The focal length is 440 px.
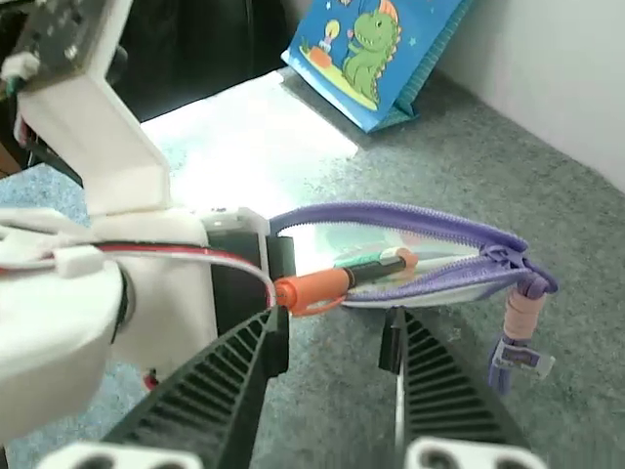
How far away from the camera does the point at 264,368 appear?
0.11 m

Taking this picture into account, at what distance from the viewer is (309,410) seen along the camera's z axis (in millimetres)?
335

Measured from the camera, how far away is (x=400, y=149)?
19.76 inches

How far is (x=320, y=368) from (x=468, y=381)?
272mm

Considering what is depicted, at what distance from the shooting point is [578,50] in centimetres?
43.0

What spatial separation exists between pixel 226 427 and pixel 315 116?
494mm

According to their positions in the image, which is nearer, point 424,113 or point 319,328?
point 319,328

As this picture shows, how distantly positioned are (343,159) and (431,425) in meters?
0.43

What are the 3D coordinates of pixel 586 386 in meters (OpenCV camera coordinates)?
(0.203, 0.116, 0.339)

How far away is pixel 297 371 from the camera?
353 millimetres

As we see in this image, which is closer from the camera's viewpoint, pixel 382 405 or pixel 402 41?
pixel 382 405

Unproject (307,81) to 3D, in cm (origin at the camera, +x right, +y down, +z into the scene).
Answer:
(-1.9, -19.8, 57.0)

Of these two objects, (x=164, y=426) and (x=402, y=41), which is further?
(x=402, y=41)

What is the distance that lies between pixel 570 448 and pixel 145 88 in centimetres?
82.8

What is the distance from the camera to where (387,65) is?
1.624 feet

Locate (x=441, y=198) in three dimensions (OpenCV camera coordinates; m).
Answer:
(0.124, -0.038, 0.456)

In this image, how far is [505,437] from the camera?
80 millimetres

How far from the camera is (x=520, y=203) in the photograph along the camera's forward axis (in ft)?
1.47

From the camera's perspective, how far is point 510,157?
48.7 cm

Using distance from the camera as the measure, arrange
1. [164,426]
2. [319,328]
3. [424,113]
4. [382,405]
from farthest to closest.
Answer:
[424,113] → [319,328] → [382,405] → [164,426]

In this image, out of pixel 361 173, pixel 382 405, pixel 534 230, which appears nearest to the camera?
pixel 382 405

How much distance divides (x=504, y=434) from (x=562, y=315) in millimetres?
341
